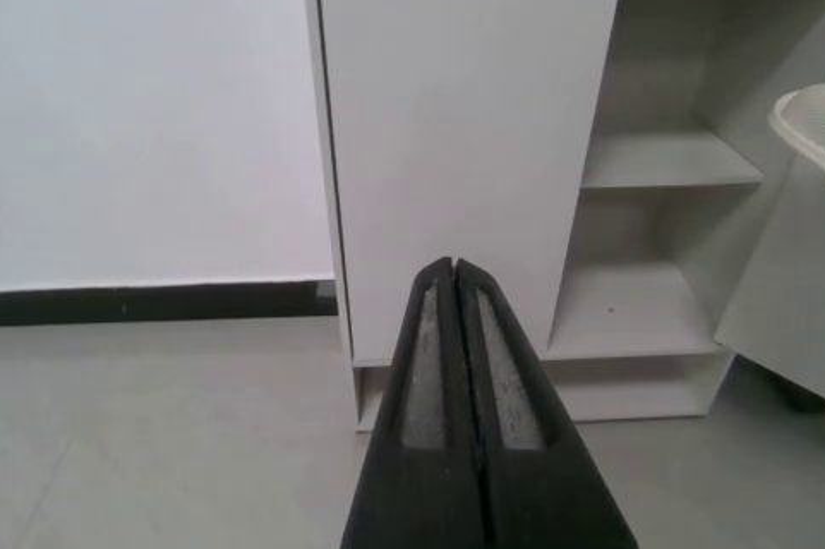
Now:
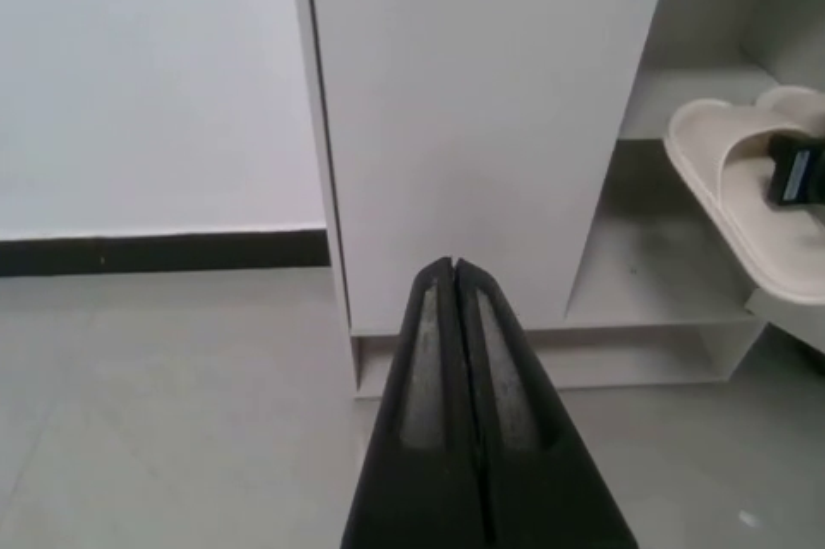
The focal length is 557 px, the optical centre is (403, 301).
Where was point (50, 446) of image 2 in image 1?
[68, 477]
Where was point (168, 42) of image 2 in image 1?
[199, 114]
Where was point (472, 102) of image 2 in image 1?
[456, 151]
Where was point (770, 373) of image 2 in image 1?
[748, 408]
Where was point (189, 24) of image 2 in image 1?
[217, 99]
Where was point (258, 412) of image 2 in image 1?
[265, 445]
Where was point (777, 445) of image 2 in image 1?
[758, 474]
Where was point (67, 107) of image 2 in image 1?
[106, 169]
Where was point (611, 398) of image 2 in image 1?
[598, 432]
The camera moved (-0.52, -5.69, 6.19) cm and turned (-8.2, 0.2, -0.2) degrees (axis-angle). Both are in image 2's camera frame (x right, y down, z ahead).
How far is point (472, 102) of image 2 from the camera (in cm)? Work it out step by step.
Same point in image 1: (456, 151)
Lens distortion: small
Corrected for the turn = (456, 151) rotated by (8.2, -0.2, 0.2) degrees = (457, 62)
Parallax in y = 62 - 102 = -40 px
Pixels from centre = 62 - 301 = -239 px
Depth = (focal length * move down - pixels from centre * move ahead) / parallax = (557 * (-5.69) - (-239) * 6.19) / (-40) = (-3169.33 - (-1479.41)) / (-40) = -1689.92 / (-40) = 42.2 cm
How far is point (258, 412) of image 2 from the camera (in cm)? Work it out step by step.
Same point in image 1: (265, 445)
Lens distortion: small
Corrected for the turn = (265, 445) rotated by (8.2, -0.2, 0.2) degrees = (266, 362)
Parallax in y = 362 - 412 = -50 px
Pixels from centre = 362 - 301 = 61 px
Depth = (focal length * move down - pixels from centre * move ahead) / parallax = (557 * (-5.69) - 61 * 6.19) / (-50) = (-3169.33 - 377.59) / (-50) = -3546.92 / (-50) = 70.9 cm
